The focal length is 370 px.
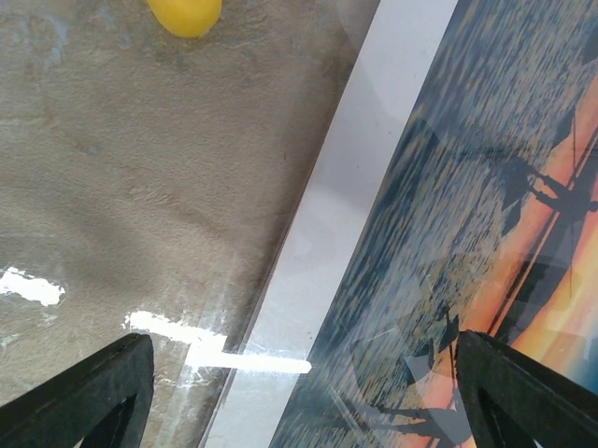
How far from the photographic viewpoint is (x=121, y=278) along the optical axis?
107 millimetres

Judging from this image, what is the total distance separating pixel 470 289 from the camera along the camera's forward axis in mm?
151

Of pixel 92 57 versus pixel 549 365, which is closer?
pixel 92 57

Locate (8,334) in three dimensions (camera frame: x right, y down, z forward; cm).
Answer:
(-8.2, 3.1, 10.1)

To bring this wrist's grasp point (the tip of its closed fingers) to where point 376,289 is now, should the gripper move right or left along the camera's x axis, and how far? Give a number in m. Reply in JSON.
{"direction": "right", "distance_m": 0.026}

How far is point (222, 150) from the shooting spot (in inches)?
4.21

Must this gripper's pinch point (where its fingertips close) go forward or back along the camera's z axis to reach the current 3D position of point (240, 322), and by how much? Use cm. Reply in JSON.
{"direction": "forward", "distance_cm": 2.7}

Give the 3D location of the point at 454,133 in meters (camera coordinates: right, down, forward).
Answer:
(0.054, -0.032, 0.128)

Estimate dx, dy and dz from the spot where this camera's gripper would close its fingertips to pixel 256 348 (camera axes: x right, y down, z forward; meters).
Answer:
(-0.017, 0.009, 0.031)

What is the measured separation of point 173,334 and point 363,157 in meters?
0.084

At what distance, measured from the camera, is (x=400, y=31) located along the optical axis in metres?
0.114

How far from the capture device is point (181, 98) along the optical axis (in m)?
0.100

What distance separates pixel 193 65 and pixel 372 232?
0.076m

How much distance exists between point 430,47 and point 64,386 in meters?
0.133

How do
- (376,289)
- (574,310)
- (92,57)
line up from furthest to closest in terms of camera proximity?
(574,310) > (376,289) > (92,57)

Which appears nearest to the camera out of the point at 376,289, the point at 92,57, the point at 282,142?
the point at 92,57

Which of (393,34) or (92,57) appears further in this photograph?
(393,34)

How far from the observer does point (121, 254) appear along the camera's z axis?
105mm

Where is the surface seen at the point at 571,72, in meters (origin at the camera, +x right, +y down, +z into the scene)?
(0.105, -0.059, 0.139)

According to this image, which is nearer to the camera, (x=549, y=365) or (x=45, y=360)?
(x=45, y=360)

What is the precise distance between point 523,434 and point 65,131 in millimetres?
130

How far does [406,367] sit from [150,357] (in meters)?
0.103

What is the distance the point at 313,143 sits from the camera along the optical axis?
4.55 inches

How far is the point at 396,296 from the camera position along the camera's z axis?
0.138 m

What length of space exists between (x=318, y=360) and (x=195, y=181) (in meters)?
0.078

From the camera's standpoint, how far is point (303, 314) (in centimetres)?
12.8

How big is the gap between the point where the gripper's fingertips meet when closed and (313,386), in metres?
0.050
